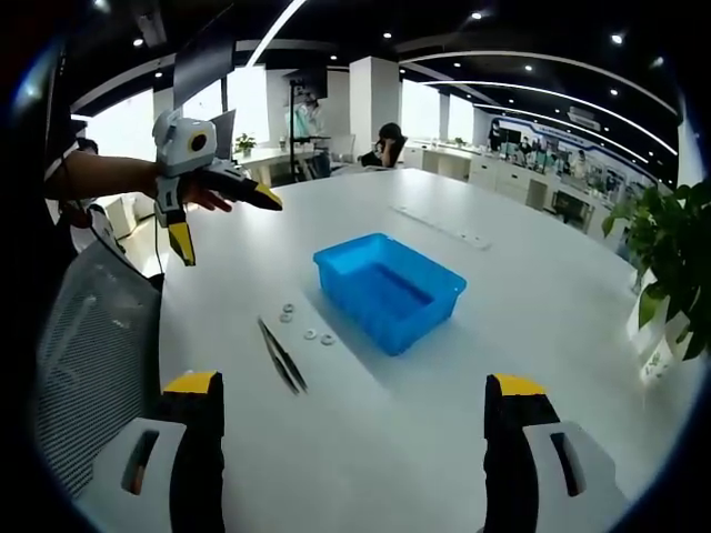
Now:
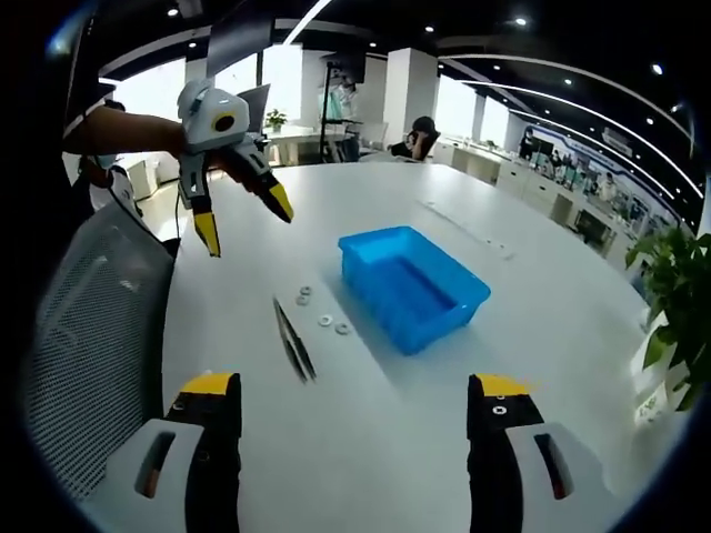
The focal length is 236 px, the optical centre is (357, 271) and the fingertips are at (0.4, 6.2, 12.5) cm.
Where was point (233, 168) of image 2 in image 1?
[209, 184]
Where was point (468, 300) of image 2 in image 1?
[445, 294]
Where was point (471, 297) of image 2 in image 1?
[448, 291]
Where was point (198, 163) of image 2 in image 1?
[173, 184]
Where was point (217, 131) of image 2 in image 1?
[192, 151]
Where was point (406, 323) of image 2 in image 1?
[388, 326]
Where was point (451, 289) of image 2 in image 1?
[428, 286]
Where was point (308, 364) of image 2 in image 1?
[298, 377]
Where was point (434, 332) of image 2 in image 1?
[417, 330]
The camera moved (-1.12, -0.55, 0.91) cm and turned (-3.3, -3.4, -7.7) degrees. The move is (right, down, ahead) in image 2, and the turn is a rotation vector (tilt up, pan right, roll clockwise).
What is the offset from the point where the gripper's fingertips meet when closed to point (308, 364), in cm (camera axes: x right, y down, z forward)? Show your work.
Same point in image 1: (298, 377)
Lens distortion: too large to triangulate
Depth by eye ≈ 21.3 cm
Right of the camera ≈ -4.8 cm
Down from the camera ≈ 9.0 cm
From the fingertips = (right, down, depth) - fingertips = (-4.8, 9.0, 21.3) - (0.4, 6.2, 12.5) = (-5.2, 2.8, 8.8) cm
If I closed now, would that point be between the fingertips? no
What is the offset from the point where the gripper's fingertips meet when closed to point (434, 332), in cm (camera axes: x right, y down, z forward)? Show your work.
Same point in image 1: (417, 330)
Lens distortion: too large to triangulate
Depth by eye ≈ 22.0 cm
Right of the camera ≈ 7.7 cm
Down from the camera ≈ 6.0 cm
From the fingertips = (right, down, depth) - fingertips = (7.7, 6.0, 22.0) - (0.4, 6.2, 12.5) = (7.3, -0.2, 9.5) cm
If I closed now, would that point be between the fingertips? no
